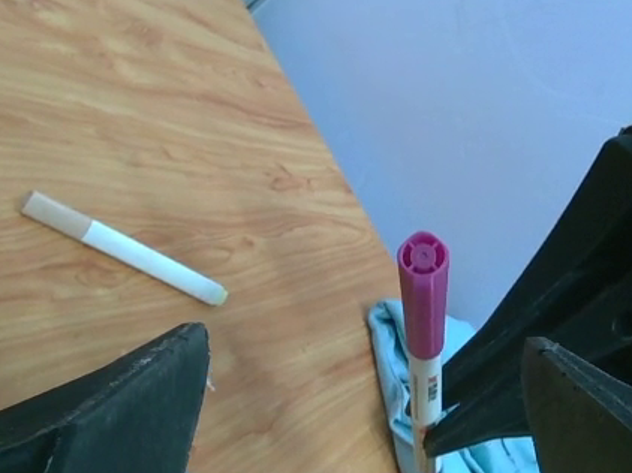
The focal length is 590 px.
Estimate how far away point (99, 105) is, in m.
0.367
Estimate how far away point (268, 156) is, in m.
0.540
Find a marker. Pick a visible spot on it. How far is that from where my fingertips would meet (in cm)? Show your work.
Where the fingertips would meet: pixel (362, 346), depth ≈ 14.9 cm
Marker: pixel (42, 208), depth ≈ 27.6 cm
Ahead = object depth - fingertip depth = 27.6 - 14.9 = 12.7 cm
Right of the fingertips ≈ -15.3 cm
Down from the fingertips ≈ -4.9 cm
Total distance = √(ahead² + right² + down²) = √(12.7² + (-15.3)² + (-4.9)²) = 20.5 cm
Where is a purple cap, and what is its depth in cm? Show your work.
Pixel: (421, 256)
Opposite edges: (402, 295), (445, 295)
Size in pixels = 445 - 402 = 43 px
Physical size ≈ 1.1 cm
Distance = focal length · physical size / size in pixels = 590 · 1.1 / 43 = 15.1 cm
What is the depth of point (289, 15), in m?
0.747
